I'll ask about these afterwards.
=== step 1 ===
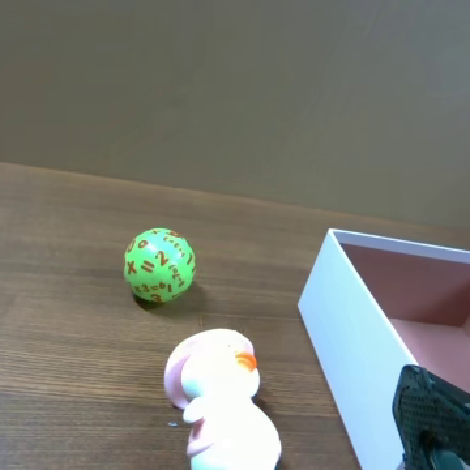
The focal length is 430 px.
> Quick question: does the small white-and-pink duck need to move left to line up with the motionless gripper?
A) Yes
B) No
A
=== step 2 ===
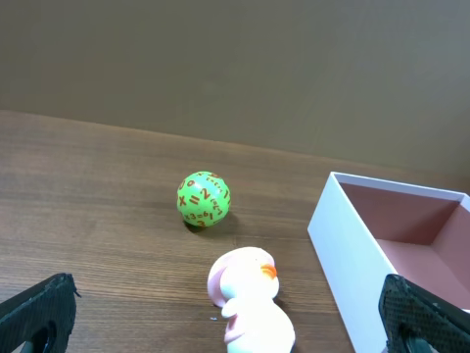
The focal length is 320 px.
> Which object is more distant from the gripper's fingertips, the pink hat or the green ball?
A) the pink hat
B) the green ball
B
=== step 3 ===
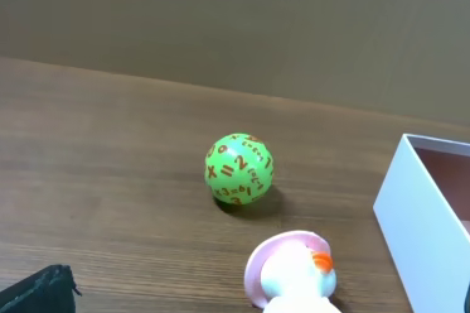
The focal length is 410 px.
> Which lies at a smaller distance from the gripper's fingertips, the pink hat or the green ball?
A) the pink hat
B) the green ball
A
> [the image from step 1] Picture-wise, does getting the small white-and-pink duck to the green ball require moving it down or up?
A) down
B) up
B
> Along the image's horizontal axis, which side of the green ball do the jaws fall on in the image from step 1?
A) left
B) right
B
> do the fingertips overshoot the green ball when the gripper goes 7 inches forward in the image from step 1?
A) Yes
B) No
B
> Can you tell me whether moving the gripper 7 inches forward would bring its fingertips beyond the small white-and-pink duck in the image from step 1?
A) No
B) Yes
B
